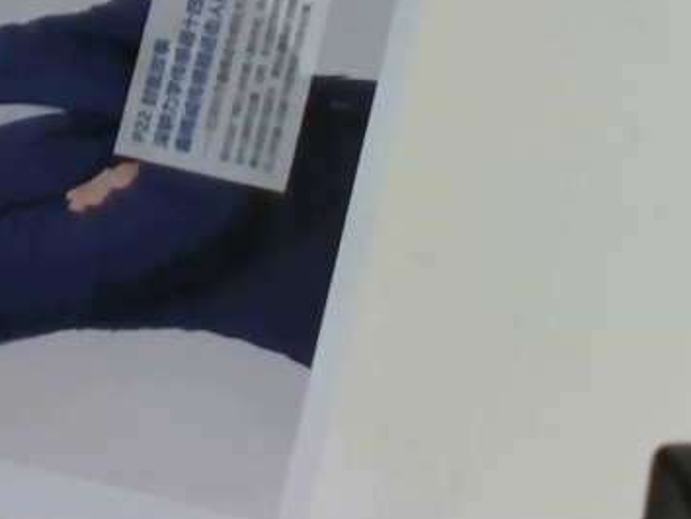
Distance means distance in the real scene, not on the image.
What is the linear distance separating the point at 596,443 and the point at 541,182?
0.084 m

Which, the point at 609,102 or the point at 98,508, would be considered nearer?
the point at 98,508

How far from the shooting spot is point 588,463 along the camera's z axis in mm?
377

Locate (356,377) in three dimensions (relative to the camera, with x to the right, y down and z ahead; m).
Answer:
(0.003, 0.037, 0.375)

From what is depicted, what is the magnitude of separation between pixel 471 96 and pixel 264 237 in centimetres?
9.6

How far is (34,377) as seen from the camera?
32.4 cm

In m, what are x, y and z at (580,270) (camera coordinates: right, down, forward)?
(0.074, 0.003, 0.384)

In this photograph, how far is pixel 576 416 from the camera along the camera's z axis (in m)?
0.378

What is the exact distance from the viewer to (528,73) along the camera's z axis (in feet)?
1.277

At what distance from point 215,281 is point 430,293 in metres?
0.080

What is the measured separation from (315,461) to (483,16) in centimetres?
15.9

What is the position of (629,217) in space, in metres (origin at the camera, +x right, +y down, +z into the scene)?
(0.090, -0.014, 0.386)

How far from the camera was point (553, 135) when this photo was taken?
38.8 cm

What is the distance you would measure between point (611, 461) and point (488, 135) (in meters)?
0.109

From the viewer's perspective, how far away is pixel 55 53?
33.5 cm

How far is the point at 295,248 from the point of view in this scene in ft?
1.091

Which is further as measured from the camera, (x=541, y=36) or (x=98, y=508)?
(x=541, y=36)

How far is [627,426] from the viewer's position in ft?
1.244

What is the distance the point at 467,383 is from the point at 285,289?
78mm

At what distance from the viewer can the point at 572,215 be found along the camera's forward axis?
0.385 meters
